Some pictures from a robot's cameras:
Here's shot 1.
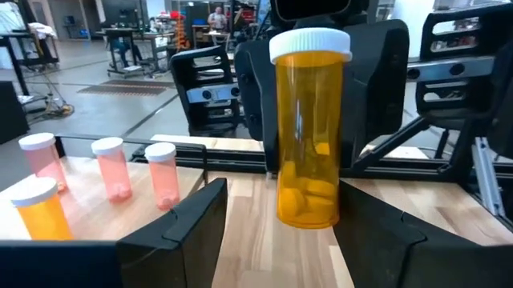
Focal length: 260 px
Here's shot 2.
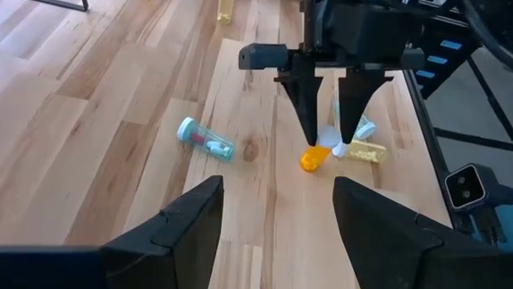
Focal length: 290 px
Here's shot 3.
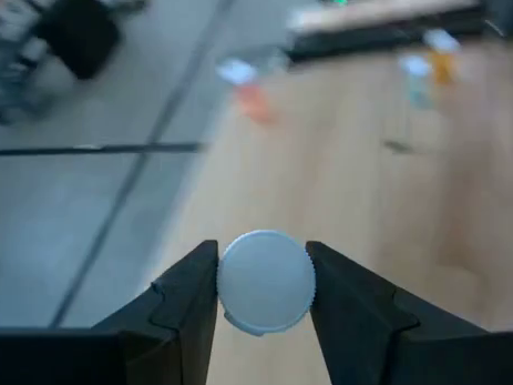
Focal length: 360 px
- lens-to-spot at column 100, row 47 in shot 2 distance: 38.8 cm
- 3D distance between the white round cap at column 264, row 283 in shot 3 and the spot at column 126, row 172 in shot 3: 219.2 cm
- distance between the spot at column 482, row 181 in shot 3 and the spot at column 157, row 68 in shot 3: 276.0 cm
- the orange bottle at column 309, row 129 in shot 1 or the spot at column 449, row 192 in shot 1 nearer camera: The orange bottle at column 309, row 129 in shot 1
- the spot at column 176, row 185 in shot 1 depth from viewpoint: 25.4 cm
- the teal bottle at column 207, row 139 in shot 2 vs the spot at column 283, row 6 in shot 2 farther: The spot at column 283, row 6 in shot 2
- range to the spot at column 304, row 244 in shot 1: 40.5 cm
